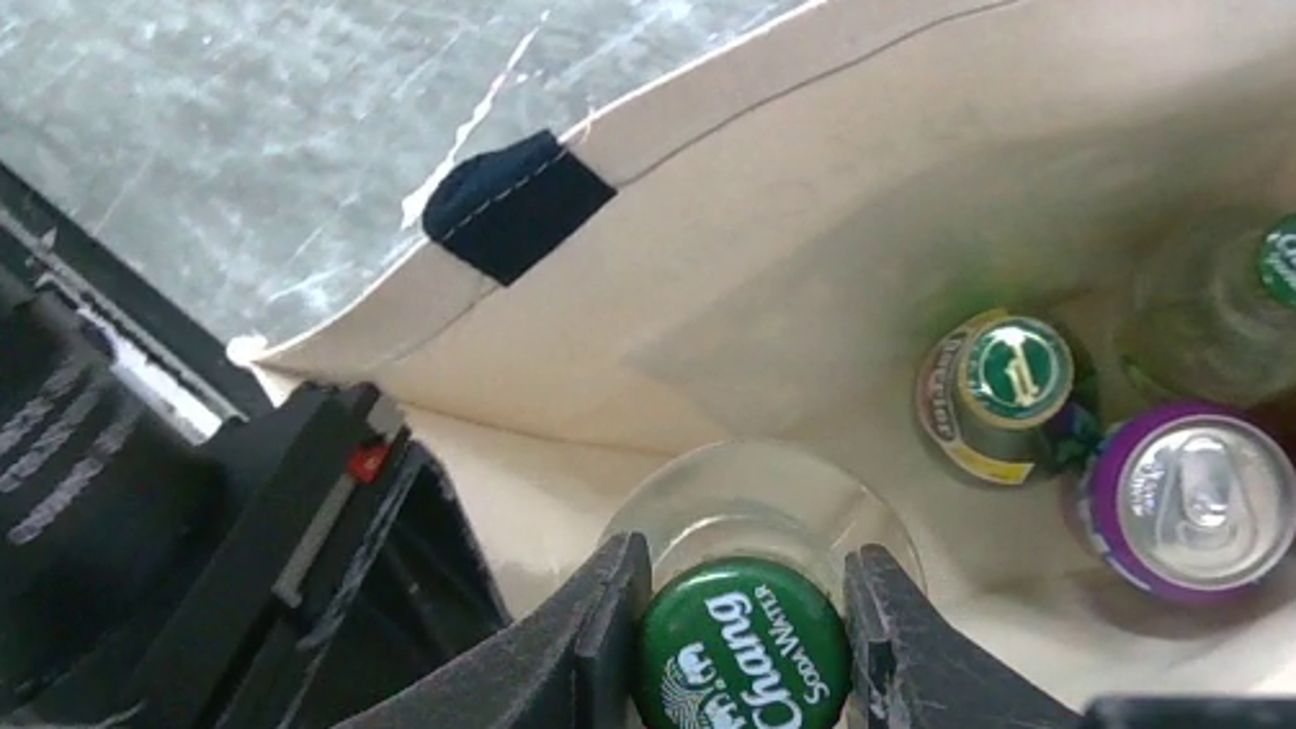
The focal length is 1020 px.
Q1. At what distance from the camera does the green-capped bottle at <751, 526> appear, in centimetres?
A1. 14.5 cm

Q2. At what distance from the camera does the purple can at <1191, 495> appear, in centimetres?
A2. 31.4 cm

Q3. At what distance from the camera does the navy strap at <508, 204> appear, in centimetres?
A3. 21.7 cm

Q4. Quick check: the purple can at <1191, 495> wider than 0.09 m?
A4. no

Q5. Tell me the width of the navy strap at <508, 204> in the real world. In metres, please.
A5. 0.034 m

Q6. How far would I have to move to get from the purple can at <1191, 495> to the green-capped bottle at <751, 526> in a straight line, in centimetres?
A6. 21.3 cm

